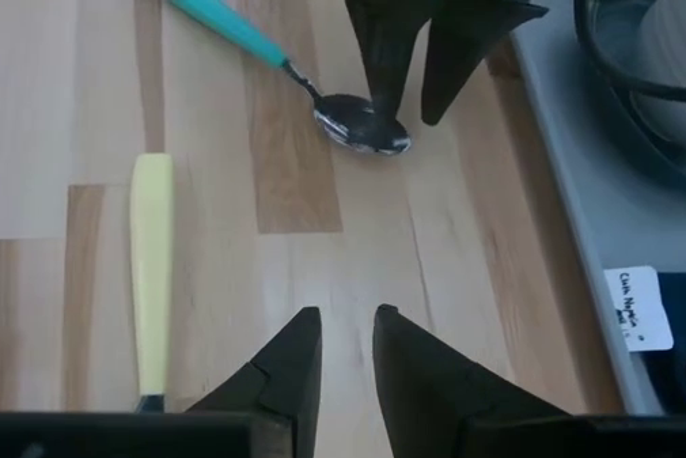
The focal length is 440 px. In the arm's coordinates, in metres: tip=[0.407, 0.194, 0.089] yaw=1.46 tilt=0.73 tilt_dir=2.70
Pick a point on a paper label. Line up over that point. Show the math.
Paper label: at (636, 306)
Going straight down, the gripper lands at: (265, 355)
Offset right in the picture ≈ 0.221 m
Offset up in the picture ≈ 0.033 m
Picture right, in the arm's axes = (cos(yaw), sin(yaw)) = (cos(1.46), sin(1.46)) = (0.111, 0.994)
Picture up, in the arm's axes = (-sin(yaw), cos(yaw)) = (-0.994, 0.111)
Move = offset right × picture right + offset up × picture up = 0.221 × (0.111, 0.994) + 0.033 × (-0.994, 0.111) = (-0.008, 0.223) m
New position = tip + move = (0.407, 0.194) + (-0.008, 0.223) = (0.399, 0.417) m
Distance to move = √((-0.008)² + 0.223²) = 0.223 m
Lined up before moving (within 0.02 m)? 0.223 ≥ 0.02, so no
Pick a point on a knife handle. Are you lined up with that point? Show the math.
Knife handle: at (151, 265)
Going straight down, the gripper lands at: (265, 355)
Offset right in the picture ≈ -0.054 m
Offset up in the picture ≈ 0.036 m
Picture right, in the arm's axes = (cos(yaw), sin(yaw)) = (cos(1.46), sin(1.46)) = (0.111, 0.994)
Picture up, in the arm's axes = (-sin(yaw), cos(yaw)) = (-0.994, 0.111)
Move = offset right × picture right + offset up × picture up = -0.054 × (0.111, 0.994) + 0.036 × (-0.994, 0.111) = (-0.042, -0.050) m
New position = tip + move = (0.407, 0.194) + (-0.042, -0.050) = (0.365, 0.144) m
Distance to move = √((-0.042)² + (-0.050)²) = 0.065 m
Lined up (within 0.02 m)? 0.065 ≥ 0.02, so no
